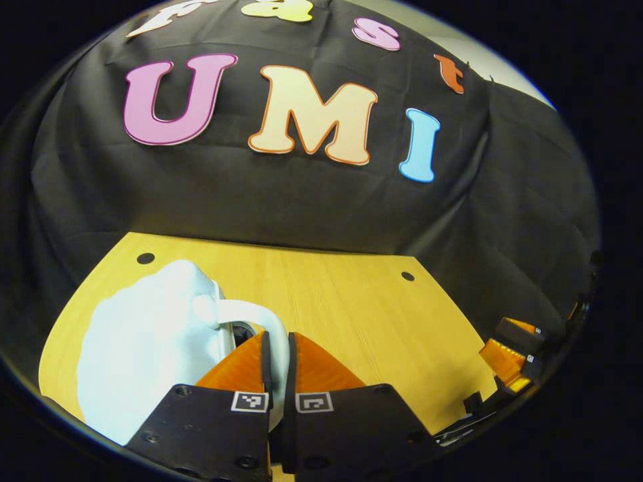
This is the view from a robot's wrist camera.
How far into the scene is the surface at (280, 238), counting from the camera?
66.5cm
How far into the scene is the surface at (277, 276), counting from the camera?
55.1cm
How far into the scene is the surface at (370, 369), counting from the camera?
35.7cm
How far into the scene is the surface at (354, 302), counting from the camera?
53.3cm
